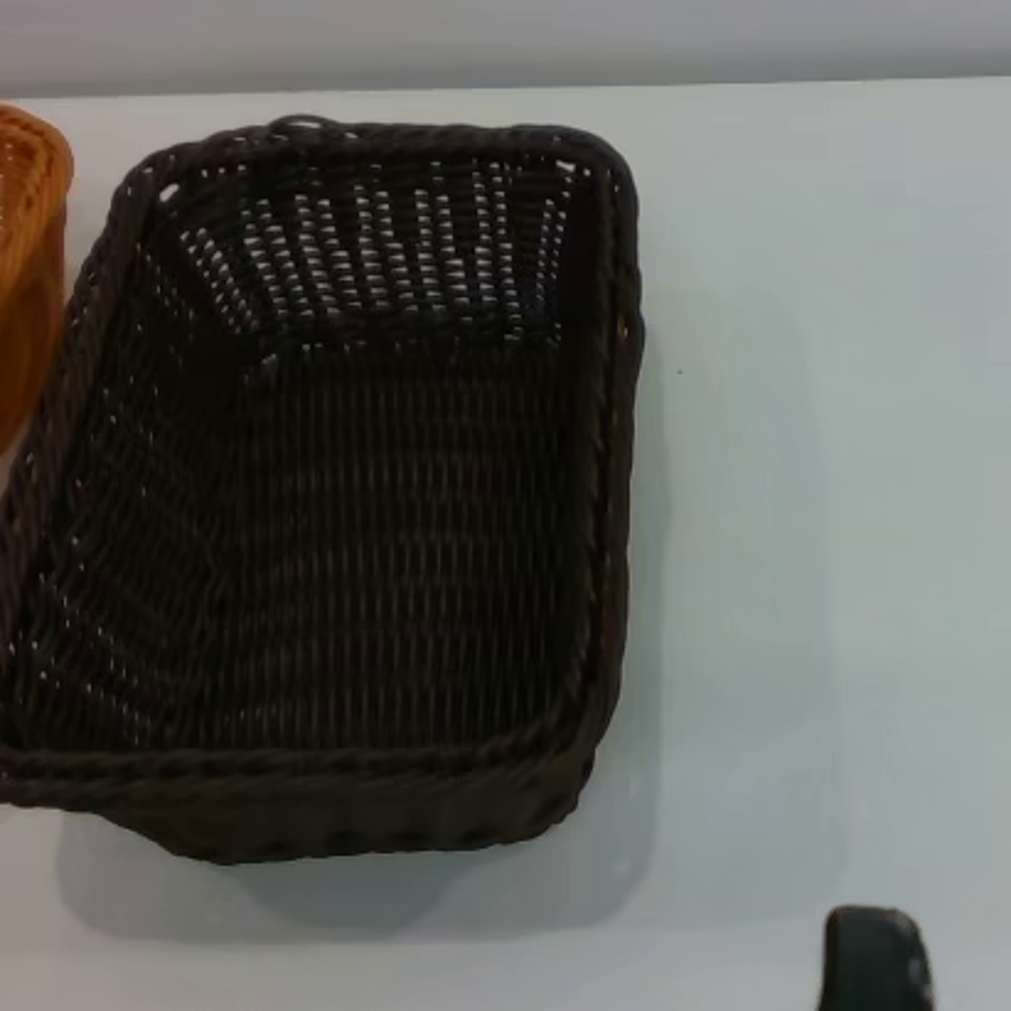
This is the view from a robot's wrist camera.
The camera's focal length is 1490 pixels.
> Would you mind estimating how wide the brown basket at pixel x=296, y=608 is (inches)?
7.9 inches
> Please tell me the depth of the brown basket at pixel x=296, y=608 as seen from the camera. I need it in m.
0.549 meters
